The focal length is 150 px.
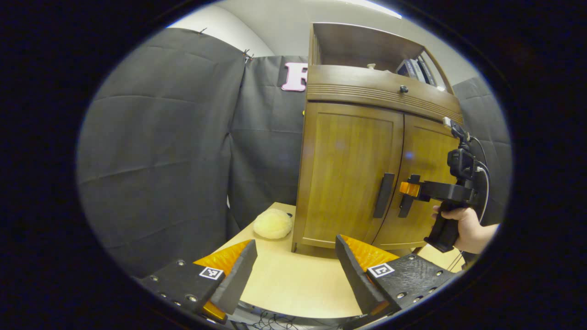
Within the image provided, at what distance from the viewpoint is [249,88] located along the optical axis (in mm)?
994

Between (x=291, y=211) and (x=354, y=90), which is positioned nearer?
(x=354, y=90)

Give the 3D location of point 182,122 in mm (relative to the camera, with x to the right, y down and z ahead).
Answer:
(-617, -280, 618)

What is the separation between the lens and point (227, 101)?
2.980 feet

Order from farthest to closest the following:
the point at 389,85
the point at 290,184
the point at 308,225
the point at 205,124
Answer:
the point at 290,184 > the point at 205,124 > the point at 308,225 > the point at 389,85

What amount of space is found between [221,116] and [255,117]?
0.26 m

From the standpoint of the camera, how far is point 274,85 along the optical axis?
3.282 ft

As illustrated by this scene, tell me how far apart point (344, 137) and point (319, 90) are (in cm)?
17.7

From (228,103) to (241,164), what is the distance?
549mm

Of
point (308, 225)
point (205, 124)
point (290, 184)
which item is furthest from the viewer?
point (290, 184)

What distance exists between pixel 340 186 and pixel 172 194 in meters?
0.82

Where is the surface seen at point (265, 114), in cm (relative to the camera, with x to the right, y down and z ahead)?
(-20.4, -44.6, 102.9)

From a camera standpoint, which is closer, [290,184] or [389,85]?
[389,85]

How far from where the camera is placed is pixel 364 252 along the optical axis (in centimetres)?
9.7

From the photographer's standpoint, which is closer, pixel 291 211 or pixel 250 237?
pixel 250 237

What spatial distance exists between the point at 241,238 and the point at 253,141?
30.16 inches

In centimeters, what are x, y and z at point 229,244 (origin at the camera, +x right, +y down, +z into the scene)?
(-27.1, 37.8, 50.4)

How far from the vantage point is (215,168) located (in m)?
0.90

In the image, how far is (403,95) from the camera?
12.18 inches

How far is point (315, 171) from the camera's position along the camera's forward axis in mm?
432

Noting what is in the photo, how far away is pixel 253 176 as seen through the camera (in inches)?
43.47

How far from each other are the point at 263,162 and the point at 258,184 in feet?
0.67

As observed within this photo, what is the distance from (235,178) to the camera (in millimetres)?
1101
